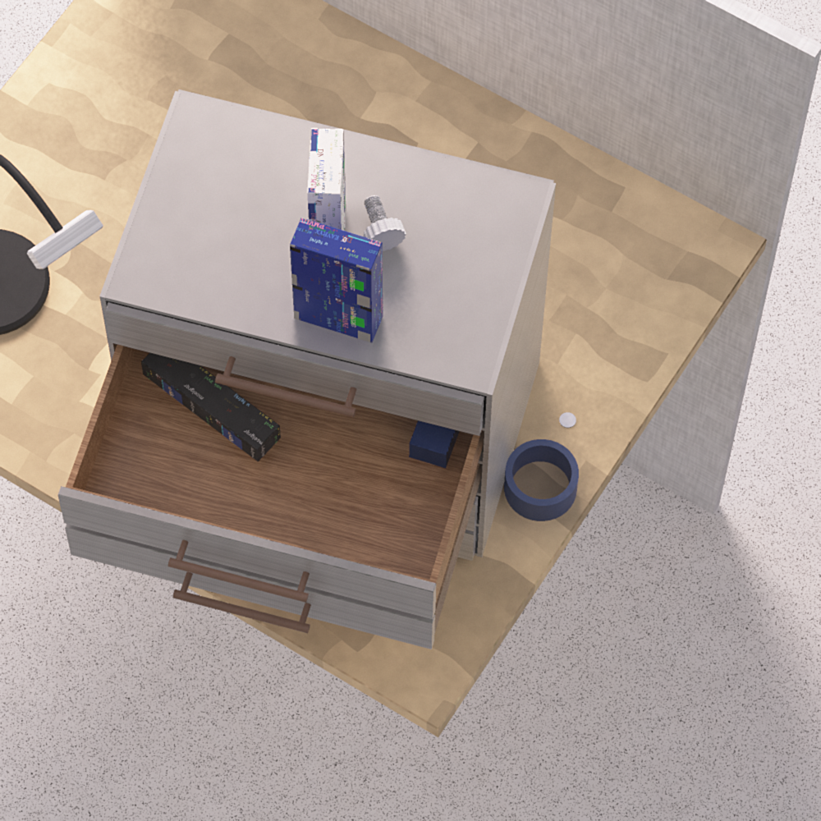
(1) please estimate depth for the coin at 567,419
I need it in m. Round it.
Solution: approx. 4.1 m
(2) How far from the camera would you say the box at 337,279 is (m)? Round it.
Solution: approx. 3.5 m
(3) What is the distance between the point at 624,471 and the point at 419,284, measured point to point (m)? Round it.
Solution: approx. 1.4 m
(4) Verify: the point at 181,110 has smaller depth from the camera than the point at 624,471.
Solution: yes
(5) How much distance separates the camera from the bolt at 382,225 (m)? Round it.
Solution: approx. 3.6 m
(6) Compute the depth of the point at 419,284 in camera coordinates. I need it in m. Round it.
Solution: approx. 3.6 m
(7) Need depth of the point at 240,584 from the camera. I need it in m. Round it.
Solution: approx. 3.6 m
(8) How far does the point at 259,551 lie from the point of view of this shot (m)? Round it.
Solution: approx. 3.6 m
